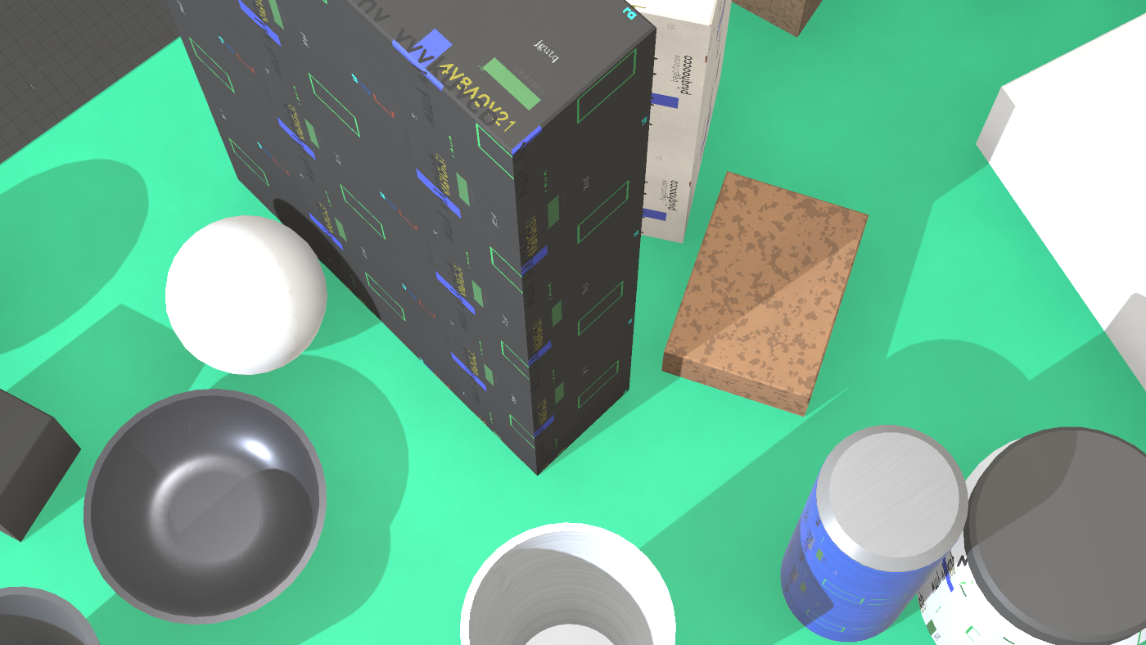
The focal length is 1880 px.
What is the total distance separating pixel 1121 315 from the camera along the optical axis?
0.792m

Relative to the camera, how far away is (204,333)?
2.494 ft

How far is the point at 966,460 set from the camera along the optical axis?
2.608ft

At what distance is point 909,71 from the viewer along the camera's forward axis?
86.0 centimetres

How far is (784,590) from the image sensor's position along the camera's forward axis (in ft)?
2.508

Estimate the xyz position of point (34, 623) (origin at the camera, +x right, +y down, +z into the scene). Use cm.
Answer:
(-20.8, 11.6, 72.5)

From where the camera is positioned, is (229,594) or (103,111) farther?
(103,111)

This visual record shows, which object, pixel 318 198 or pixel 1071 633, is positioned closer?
pixel 1071 633

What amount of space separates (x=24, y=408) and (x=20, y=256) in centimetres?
10.0

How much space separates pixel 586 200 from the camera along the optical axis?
0.576 m

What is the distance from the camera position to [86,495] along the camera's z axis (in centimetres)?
76.5

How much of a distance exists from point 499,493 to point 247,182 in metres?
0.179

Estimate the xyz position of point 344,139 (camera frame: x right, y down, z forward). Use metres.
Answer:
(-0.077, -0.062, 0.634)

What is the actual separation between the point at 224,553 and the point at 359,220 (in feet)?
0.542

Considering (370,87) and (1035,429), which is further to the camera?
(1035,429)

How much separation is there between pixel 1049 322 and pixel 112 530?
1.339 ft

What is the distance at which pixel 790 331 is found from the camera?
78.8 cm

